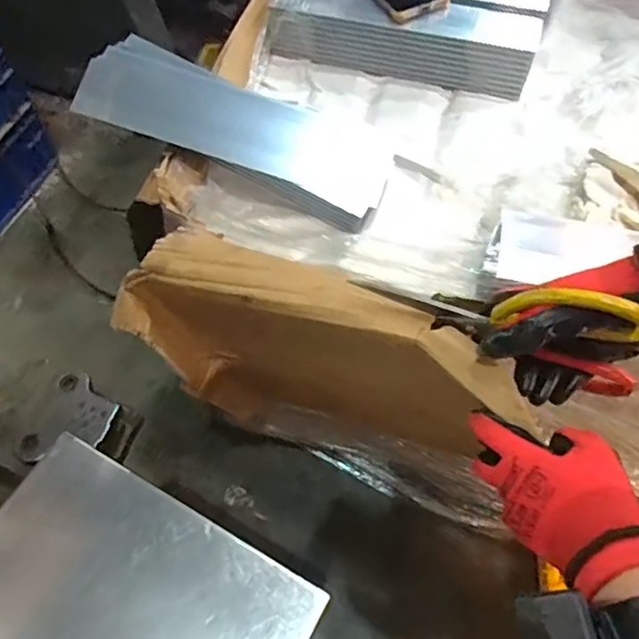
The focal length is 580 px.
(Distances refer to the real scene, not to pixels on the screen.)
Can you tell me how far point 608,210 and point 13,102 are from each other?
119.2cm

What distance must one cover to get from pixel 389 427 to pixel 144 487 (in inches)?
13.66

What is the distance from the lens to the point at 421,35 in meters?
0.69

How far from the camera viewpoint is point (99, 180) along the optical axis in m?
1.42

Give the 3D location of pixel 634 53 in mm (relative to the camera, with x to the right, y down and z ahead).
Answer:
(417, -352, 766)

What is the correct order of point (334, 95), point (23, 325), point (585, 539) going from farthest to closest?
point (23, 325) → point (334, 95) → point (585, 539)

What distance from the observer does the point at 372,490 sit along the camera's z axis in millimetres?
1073

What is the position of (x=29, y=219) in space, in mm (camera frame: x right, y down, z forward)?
(-623, -214, 1245)

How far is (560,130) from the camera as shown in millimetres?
688

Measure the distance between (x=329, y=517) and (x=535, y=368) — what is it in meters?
0.68

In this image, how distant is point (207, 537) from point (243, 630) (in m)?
0.09

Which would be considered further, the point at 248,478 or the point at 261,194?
the point at 248,478

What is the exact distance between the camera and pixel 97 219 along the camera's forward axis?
1274 mm

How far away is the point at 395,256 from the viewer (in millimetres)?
548

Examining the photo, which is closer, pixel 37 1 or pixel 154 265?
pixel 154 265

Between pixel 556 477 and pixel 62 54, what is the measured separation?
4.496 ft

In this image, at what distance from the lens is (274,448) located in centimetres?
109.2

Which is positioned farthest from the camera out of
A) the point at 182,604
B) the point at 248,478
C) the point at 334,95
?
the point at 248,478

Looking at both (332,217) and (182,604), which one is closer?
(182,604)

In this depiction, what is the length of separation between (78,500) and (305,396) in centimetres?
31.3

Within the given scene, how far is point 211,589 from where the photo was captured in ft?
1.78

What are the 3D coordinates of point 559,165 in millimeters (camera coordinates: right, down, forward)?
(273, -175, 660)

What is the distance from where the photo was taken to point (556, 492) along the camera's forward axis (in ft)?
1.22
